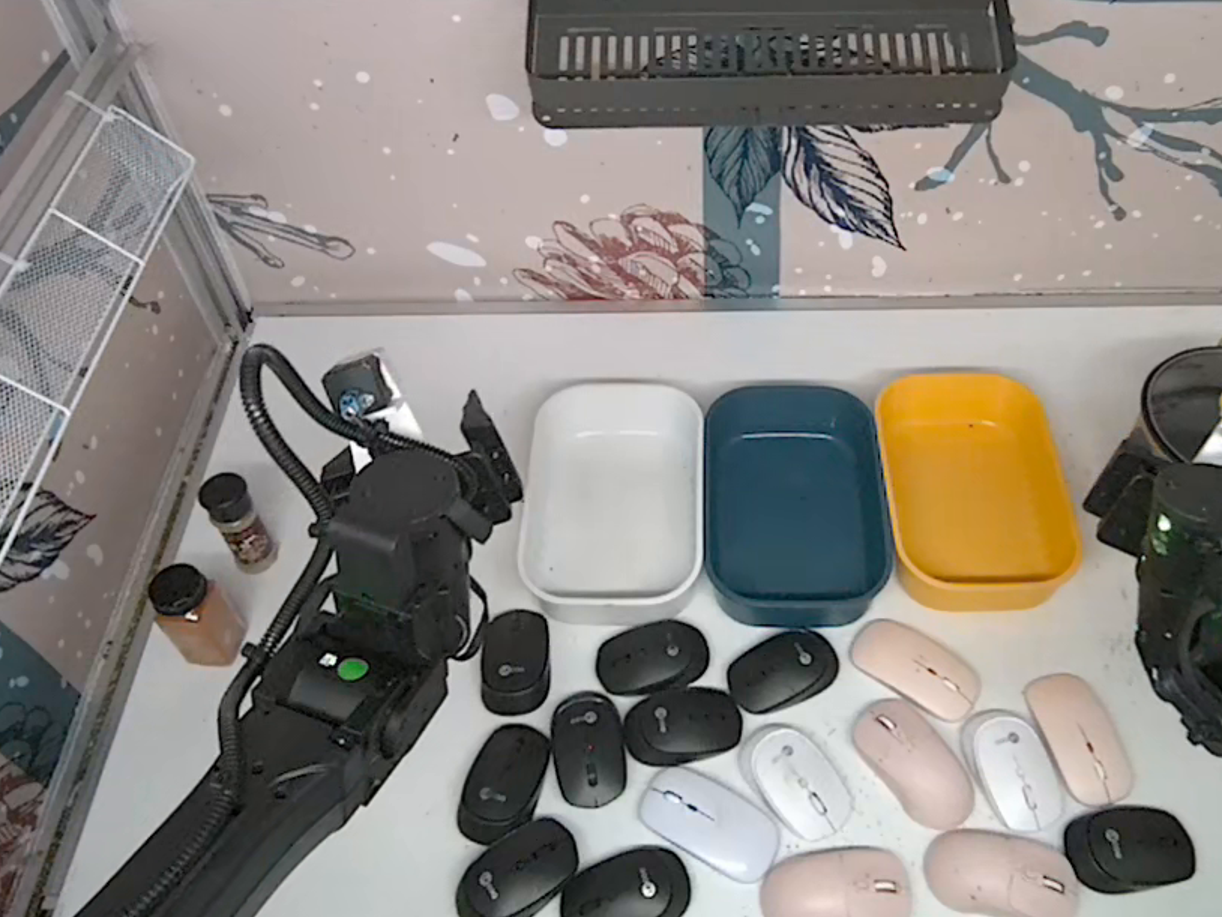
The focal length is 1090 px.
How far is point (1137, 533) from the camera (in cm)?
74.7
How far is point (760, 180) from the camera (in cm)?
116.8
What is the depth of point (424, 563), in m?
0.59
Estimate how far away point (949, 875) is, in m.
0.82
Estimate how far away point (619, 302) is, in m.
1.28
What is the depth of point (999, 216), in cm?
120.2
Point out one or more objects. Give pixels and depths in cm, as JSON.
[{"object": "black mouse", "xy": [790, 668], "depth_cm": 92.5}, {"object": "black mouse centre small", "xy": [592, 760], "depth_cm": 87.2}, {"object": "black mouse", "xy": [658, 653], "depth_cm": 92.8}, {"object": "black mouse", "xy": [517, 875], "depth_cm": 81.1}, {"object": "black mouse", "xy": [662, 727], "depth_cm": 88.9}, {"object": "black mouse", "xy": [508, 767], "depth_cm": 87.6}]
